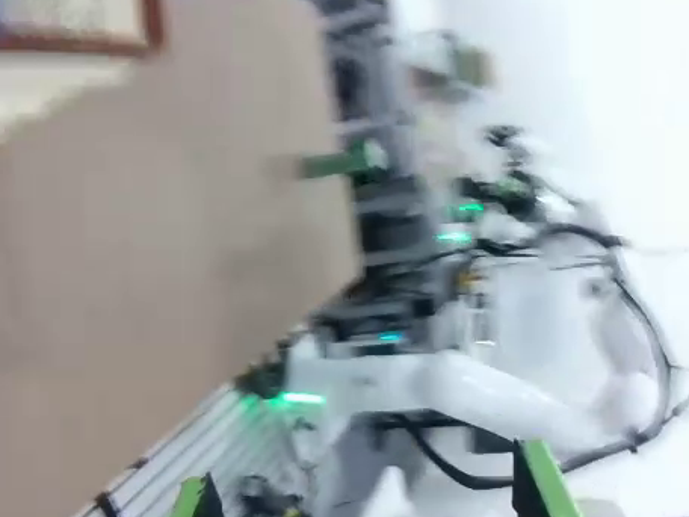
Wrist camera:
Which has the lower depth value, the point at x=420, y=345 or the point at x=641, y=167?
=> The point at x=420, y=345
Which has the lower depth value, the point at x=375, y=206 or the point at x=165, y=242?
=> The point at x=165, y=242
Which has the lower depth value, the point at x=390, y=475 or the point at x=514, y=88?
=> The point at x=390, y=475
